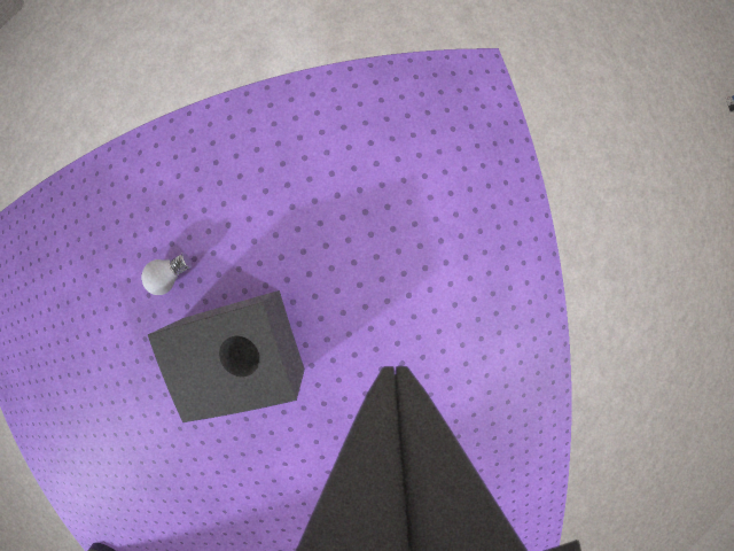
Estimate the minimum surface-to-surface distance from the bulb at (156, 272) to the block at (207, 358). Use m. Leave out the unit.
0.024
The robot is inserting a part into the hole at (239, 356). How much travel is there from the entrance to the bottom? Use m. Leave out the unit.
0.023
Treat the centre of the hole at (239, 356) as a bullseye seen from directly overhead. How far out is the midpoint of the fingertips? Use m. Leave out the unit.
0.088
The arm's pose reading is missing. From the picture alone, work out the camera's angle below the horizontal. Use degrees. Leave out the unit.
83
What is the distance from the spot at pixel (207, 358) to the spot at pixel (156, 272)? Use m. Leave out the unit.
0.084
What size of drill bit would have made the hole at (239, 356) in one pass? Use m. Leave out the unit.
0.028
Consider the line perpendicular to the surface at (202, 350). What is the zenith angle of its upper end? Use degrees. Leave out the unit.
0
